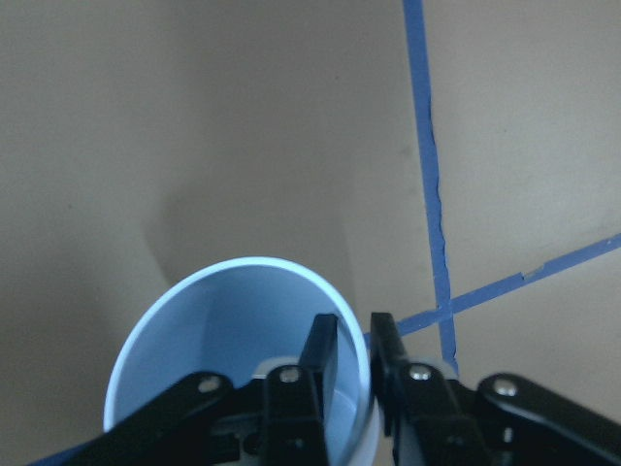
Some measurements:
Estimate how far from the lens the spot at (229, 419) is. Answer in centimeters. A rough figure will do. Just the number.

10

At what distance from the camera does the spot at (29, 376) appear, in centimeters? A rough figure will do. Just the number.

18

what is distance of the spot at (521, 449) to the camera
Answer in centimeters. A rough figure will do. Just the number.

10

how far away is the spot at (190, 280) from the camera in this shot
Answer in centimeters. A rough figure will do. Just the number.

17

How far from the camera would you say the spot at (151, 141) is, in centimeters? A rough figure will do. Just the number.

18

